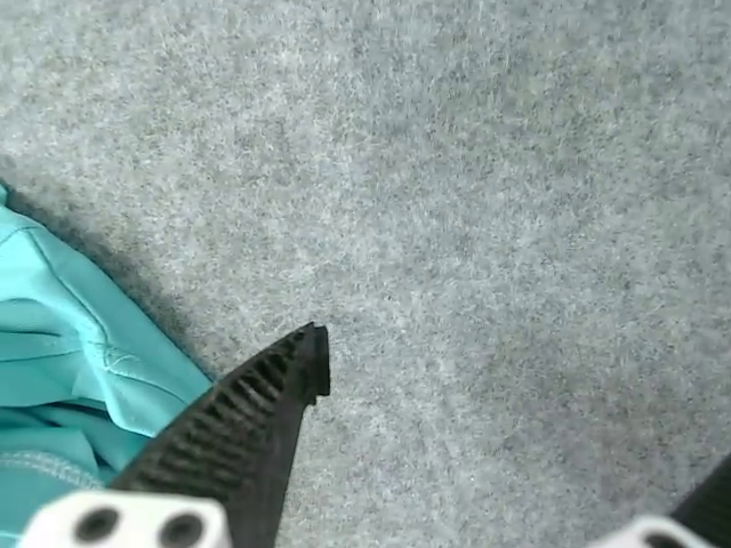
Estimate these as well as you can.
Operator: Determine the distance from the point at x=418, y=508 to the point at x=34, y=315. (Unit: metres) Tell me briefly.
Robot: Around 0.162 m, point to point.
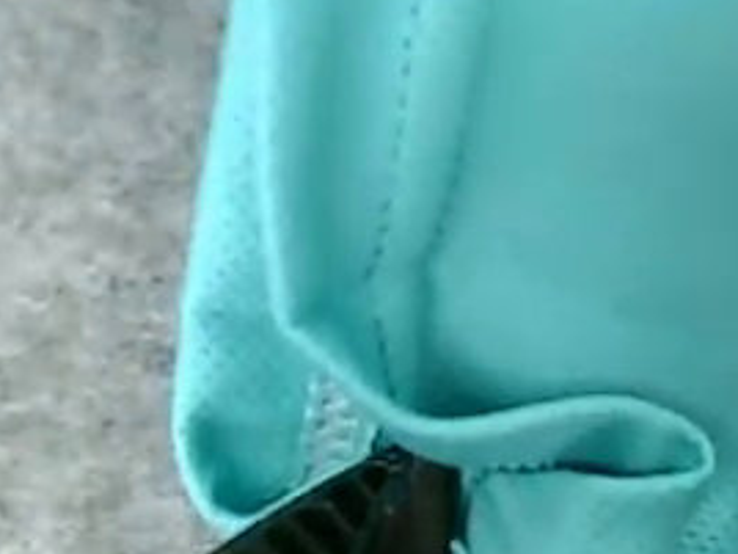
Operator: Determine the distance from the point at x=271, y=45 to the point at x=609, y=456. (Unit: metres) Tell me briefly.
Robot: Around 0.050 m, point to point.
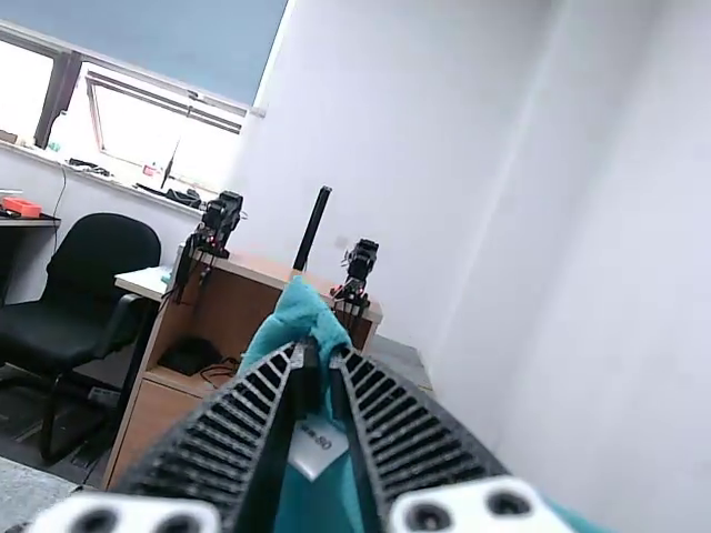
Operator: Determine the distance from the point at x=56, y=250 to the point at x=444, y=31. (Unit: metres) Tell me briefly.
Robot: Around 1.766 m, point to point.
